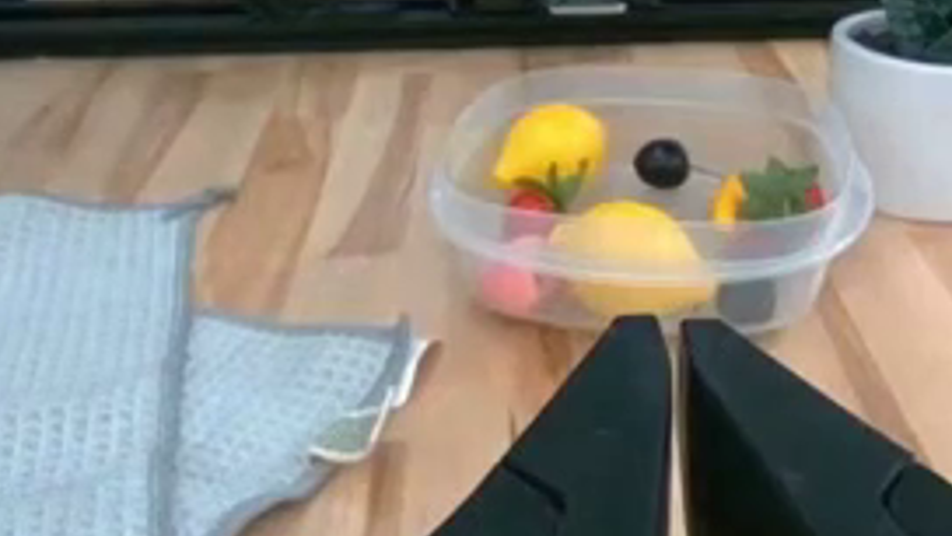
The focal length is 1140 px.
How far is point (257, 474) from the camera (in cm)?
34.3
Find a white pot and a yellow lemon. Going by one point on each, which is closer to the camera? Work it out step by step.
White pot: pixel (939, 120), depth ≈ 48.9 cm
Yellow lemon: pixel (621, 239), depth ≈ 40.2 cm
Compare the depths: 40.2 < 48.9
Closer to the camera: yellow lemon
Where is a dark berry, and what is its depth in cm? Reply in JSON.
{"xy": [659, 162], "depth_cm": 51.5}
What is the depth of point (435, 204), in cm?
43.8
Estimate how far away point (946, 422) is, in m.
0.373
